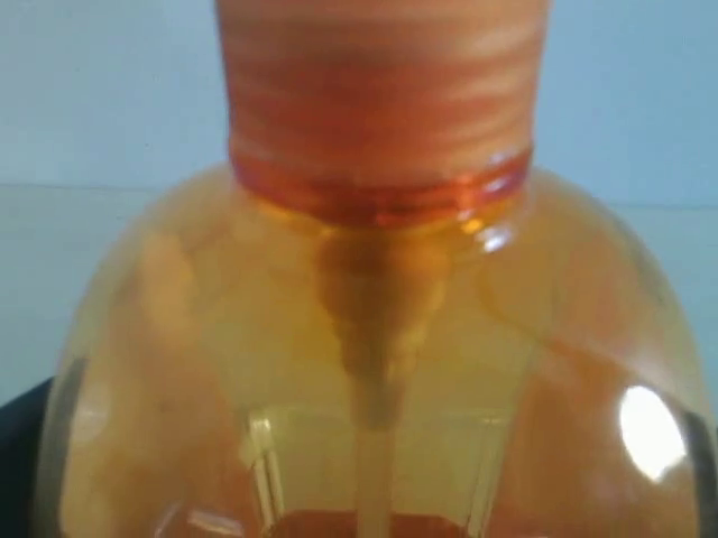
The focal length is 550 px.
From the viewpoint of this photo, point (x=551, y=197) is 49.6cm away.
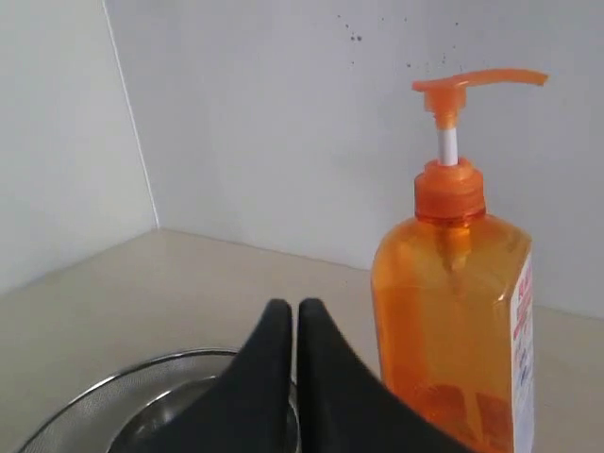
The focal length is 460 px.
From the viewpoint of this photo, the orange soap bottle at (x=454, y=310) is 23.0cm away.
